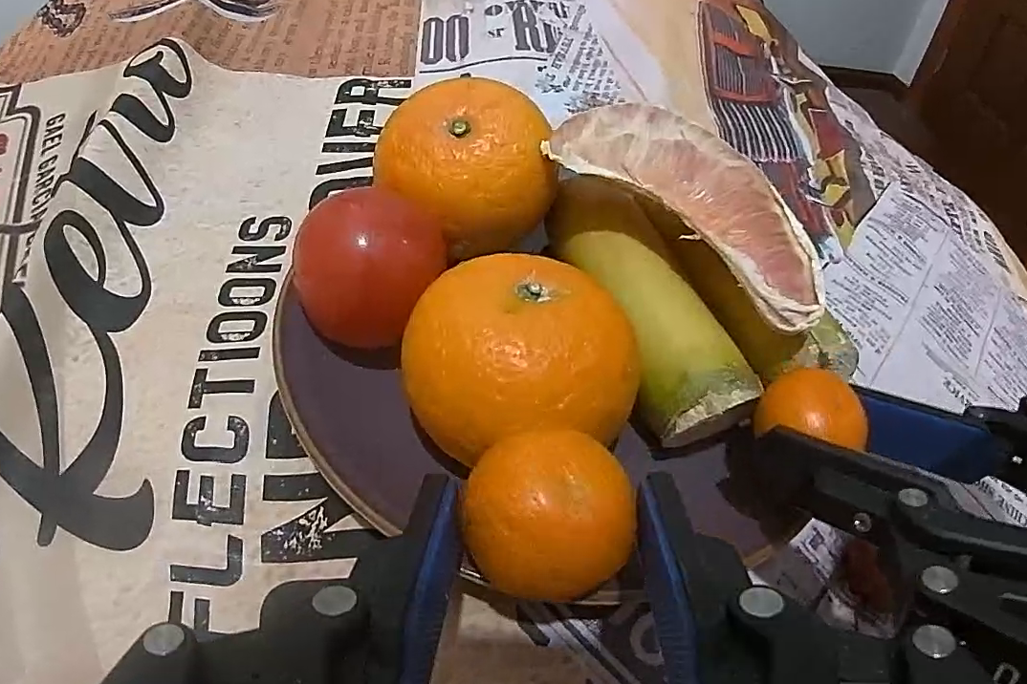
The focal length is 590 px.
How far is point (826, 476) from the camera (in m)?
0.12
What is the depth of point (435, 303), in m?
0.14
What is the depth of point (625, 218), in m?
0.20
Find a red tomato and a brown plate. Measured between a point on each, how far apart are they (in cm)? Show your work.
Red tomato: pixel (368, 248), depth ≈ 15.8 cm
Brown plate: pixel (347, 408), depth ≈ 15.7 cm
Difference in the image plane ≈ 4.5 cm
Depth difference = 15.8 - 15.7 = 0.1 cm
Total distance = √(difference in the image plane² + depth difference²) = √(4.5² + 0.1²) = 4.5 cm
